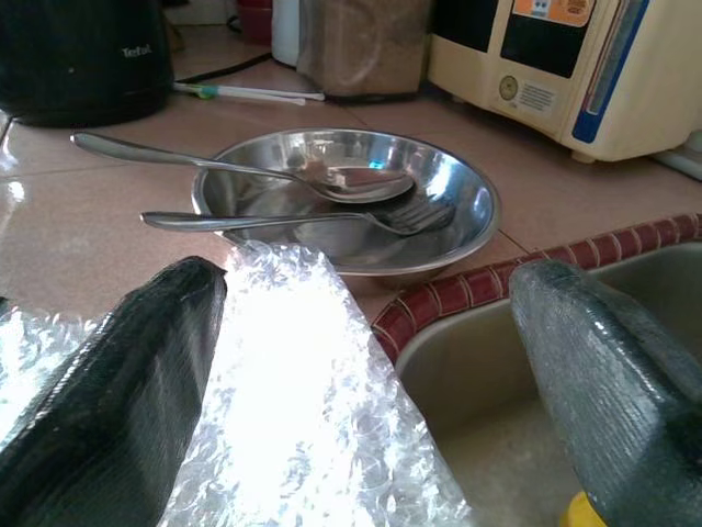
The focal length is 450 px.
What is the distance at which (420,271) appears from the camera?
0.19 m

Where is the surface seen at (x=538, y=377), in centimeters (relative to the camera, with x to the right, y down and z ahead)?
(3.8, 2.4, 8.8)

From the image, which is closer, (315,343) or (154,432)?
(154,432)

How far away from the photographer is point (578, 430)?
0.07 m

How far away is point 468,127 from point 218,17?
0.54 meters

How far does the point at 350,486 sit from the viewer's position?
10.4cm

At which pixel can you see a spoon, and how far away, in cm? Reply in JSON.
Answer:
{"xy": [328, 182], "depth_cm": 27.8}

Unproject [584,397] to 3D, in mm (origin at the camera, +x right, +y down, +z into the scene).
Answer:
(38, 23, 72)

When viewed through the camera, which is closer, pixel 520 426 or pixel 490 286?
pixel 490 286

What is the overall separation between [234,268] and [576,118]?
27.5 centimetres

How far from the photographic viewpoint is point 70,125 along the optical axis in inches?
14.03

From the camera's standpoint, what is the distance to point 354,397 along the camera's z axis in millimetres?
121

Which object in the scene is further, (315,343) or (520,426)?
(520,426)

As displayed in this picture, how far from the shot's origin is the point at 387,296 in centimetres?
21.1

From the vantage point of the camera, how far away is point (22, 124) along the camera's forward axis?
1.214 ft

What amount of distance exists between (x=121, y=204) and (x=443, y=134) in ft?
0.87

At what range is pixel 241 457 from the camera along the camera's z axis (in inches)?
4.50

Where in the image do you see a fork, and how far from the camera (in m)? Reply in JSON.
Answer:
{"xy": [373, 219], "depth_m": 0.265}
